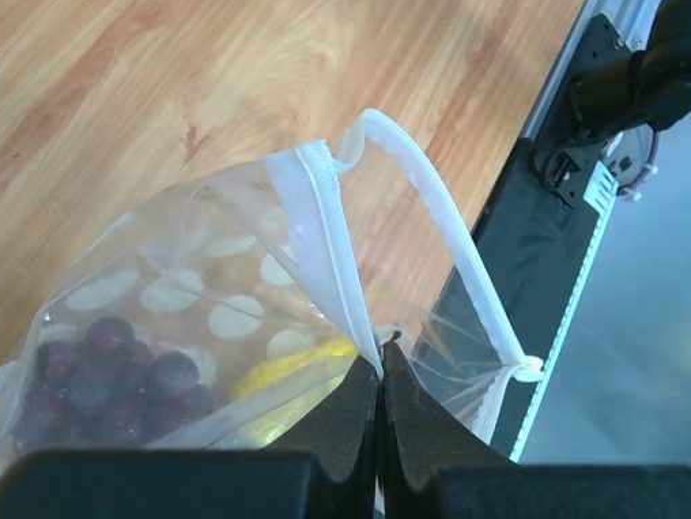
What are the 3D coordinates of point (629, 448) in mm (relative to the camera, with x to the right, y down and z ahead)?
(282, 188, 498)

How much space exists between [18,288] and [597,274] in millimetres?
460

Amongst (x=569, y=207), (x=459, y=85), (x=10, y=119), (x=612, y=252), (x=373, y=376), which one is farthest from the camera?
(x=612, y=252)

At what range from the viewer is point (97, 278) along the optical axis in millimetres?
287

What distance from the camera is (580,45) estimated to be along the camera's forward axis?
1.638 feet

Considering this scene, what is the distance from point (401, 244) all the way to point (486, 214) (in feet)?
0.297

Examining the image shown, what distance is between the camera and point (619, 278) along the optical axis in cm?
50.8

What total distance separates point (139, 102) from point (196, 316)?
12.4 centimetres

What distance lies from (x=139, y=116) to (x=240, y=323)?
5.05 inches

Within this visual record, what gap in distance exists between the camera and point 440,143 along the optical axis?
0.411 m

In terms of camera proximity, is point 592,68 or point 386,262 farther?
point 592,68

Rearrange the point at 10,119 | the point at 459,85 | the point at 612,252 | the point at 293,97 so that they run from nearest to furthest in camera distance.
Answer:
the point at 10,119 → the point at 293,97 → the point at 459,85 → the point at 612,252

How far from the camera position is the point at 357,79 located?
0.379 metres

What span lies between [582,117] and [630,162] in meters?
0.097

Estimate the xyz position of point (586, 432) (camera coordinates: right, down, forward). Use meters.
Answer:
(0.223, 0.160, 0.468)

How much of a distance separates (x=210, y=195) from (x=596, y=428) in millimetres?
402

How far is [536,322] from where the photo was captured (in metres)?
0.442

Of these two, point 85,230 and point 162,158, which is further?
point 162,158

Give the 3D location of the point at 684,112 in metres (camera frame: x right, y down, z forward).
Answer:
(0.255, -0.111, 0.383)

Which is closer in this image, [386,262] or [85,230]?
[85,230]

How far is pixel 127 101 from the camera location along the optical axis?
1.000 ft

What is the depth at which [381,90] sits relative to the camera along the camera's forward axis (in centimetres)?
38.9

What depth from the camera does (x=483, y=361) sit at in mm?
391
